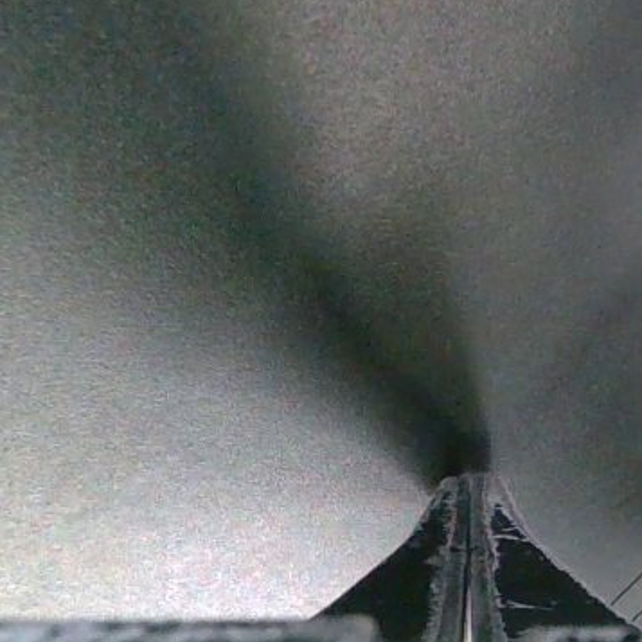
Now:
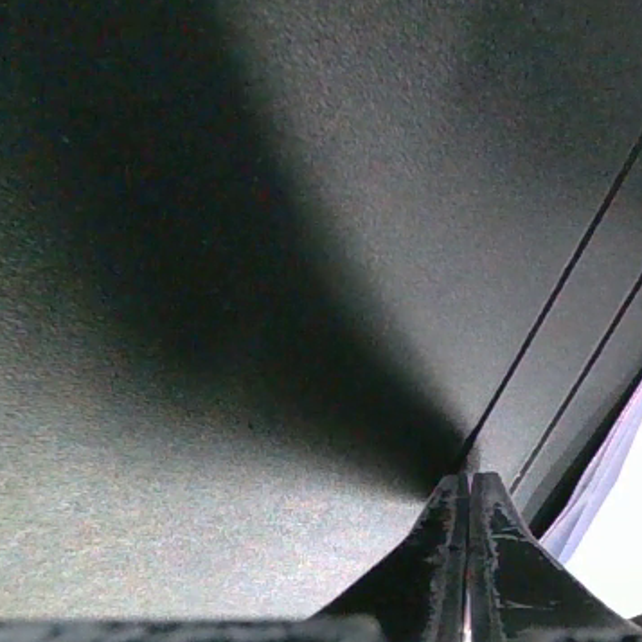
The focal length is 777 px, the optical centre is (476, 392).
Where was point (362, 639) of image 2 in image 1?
on the gripper
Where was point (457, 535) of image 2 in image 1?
on the gripper
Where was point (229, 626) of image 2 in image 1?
on the gripper
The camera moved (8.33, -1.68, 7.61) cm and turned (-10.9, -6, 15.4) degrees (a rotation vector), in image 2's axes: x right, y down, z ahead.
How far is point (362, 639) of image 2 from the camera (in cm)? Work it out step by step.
Same point in image 1: it moves with the camera, so can't triangulate
Estimated depth: about 3.5 cm
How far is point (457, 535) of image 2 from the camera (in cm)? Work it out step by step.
Same point in image 1: it moves with the camera, so can't triangulate
Estimated depth: about 11.1 cm
